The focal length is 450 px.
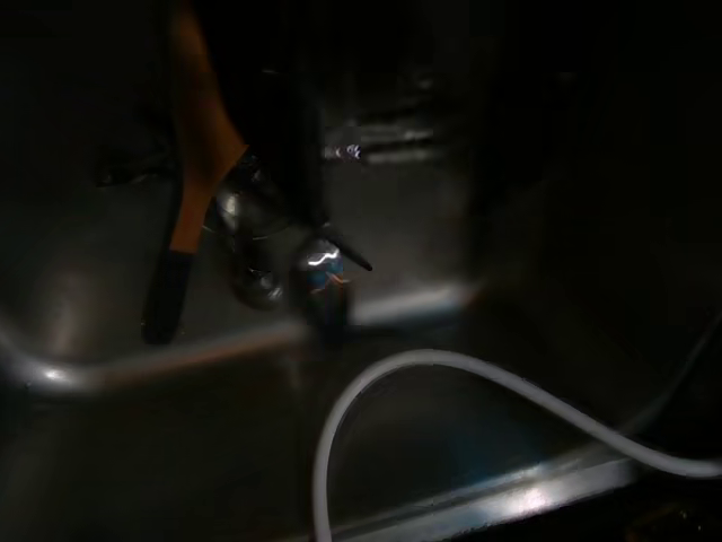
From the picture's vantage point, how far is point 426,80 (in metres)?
0.313

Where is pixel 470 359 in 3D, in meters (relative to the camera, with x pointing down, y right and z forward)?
(0.065, 0.094, 0.374)

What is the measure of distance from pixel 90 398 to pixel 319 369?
0.205m

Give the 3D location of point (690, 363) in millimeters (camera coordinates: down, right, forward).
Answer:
(50, 209, 277)

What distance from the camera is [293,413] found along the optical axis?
38.5 centimetres

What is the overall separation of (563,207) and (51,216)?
0.392 m

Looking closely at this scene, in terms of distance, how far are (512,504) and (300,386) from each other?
0.642 feet

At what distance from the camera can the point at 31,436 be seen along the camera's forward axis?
0.356 m

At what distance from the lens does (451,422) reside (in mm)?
370

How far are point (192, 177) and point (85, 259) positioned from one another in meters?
0.118

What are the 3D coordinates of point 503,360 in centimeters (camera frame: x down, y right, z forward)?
(6.7, 12.5, 38.4)

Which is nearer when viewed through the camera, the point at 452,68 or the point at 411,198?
the point at 452,68

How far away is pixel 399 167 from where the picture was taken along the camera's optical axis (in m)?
0.357

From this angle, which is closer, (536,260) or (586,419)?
(586,419)

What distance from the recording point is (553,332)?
1.232 ft

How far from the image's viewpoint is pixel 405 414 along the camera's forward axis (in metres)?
0.382

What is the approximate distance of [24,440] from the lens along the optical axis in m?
0.352

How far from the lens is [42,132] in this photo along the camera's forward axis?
28.9cm

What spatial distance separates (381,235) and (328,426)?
0.169 meters

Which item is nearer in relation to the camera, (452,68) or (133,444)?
(452,68)

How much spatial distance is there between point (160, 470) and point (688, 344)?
1.276 ft
